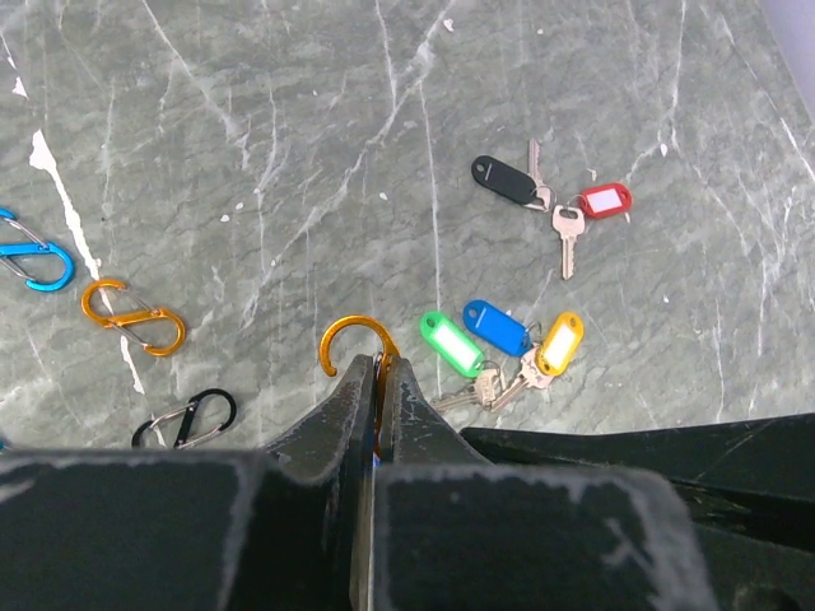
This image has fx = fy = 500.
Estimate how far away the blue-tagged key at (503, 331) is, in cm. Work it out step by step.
Real size ≈ 5.0 cm
Endpoints: (464, 308), (530, 348)
Size in the image = √((530 - 464)² + (348 - 308)²) = 77 px
Distance from the camera = focal length · real size / size in the image = 500 · 5.0 / 77 = 32.5 cm
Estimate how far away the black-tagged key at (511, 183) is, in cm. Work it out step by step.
Real size ≈ 4.8 cm
Endpoints: (473, 164), (536, 195)
Size in the image = √((536 - 473)² + (195 - 164)²) = 70 px
Distance from the camera = focal length · real size / size in the image = 500 · 4.8 / 70 = 34.3 cm
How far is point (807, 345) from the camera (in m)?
0.409
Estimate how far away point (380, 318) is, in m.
0.292
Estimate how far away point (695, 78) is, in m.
0.420
